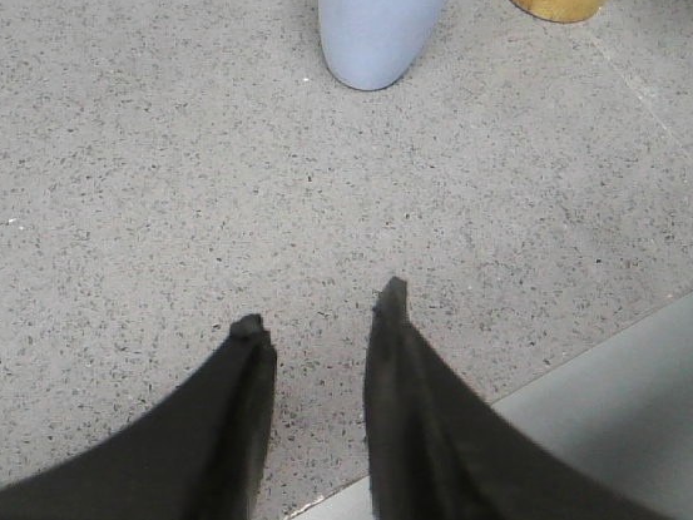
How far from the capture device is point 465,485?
0.07 m

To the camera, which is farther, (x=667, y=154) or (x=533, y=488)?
(x=667, y=154)

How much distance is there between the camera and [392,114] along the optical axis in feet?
1.28

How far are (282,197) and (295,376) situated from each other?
0.342 feet

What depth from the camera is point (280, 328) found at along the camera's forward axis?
32.8 centimetres

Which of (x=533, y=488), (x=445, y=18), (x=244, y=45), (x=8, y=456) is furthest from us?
(x=445, y=18)

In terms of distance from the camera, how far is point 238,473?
0.09 meters

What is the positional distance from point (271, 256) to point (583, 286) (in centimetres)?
18.0

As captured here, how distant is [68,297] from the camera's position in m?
0.32

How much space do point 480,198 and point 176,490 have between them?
332mm

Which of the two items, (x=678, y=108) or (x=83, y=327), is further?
(x=678, y=108)

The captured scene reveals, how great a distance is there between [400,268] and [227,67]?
172 millimetres

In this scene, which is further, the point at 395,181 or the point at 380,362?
the point at 395,181

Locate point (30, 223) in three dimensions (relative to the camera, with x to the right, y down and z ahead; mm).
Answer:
(-171, -20, 332)

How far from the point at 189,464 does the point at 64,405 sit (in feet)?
0.86

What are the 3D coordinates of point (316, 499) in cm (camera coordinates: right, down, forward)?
(-1.4, 11.2, 29.9)

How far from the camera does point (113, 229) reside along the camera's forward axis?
0.34 m

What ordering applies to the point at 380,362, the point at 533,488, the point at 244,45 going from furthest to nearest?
the point at 244,45 → the point at 380,362 → the point at 533,488

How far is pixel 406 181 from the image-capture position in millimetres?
372

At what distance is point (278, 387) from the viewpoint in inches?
12.42

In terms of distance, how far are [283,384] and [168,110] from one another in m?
0.18

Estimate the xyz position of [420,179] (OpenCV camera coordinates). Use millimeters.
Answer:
(45, -49, 374)

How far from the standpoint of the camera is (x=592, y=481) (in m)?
0.07
